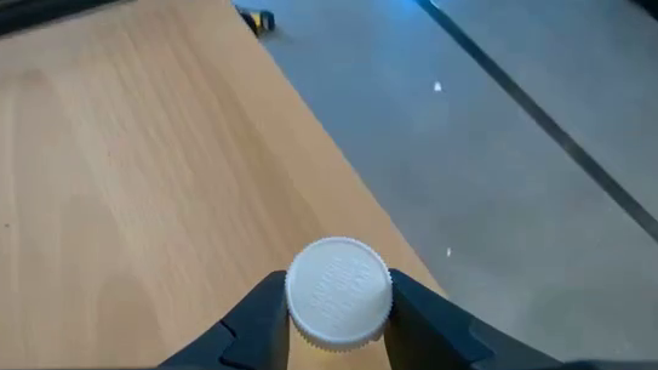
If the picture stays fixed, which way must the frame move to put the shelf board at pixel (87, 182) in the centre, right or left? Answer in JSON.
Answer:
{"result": "left"}
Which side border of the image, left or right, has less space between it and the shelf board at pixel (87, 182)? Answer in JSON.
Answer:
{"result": "left"}
